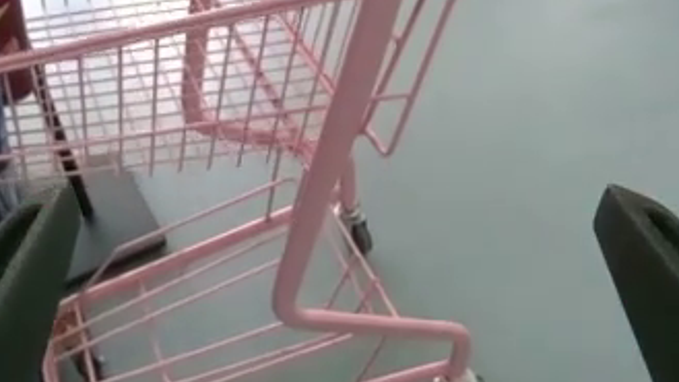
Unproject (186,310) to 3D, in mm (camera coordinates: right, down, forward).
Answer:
(-268, 209, 1147)

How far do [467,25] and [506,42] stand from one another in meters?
0.118

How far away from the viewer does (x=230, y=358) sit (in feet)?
3.578

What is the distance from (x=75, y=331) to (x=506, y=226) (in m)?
0.861

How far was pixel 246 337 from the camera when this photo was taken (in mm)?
1110

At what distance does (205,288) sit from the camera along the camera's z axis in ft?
3.893

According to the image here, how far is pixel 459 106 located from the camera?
1658mm

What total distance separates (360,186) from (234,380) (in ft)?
1.758

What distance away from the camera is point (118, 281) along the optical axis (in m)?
1.108

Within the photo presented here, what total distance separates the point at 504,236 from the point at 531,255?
6.4 centimetres

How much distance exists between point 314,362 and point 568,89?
3.333ft

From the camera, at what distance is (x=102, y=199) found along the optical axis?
1.289 m

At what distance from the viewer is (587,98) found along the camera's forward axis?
171.9cm

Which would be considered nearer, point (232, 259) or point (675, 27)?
point (232, 259)

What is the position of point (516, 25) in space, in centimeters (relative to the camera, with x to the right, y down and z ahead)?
(47.4, -44.5, 191.2)

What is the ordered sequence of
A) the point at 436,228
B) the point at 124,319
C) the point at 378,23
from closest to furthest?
the point at 378,23, the point at 124,319, the point at 436,228

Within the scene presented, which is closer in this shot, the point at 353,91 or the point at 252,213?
the point at 353,91

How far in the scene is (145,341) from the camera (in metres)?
1.085

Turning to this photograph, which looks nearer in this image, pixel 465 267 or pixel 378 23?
pixel 378 23

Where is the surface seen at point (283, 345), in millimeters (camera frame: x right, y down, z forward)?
(-96, 261, 1117)

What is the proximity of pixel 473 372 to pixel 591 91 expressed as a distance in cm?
91.1

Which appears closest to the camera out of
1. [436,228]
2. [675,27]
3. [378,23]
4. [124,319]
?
[378,23]

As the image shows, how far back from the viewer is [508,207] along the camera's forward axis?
1.446 meters
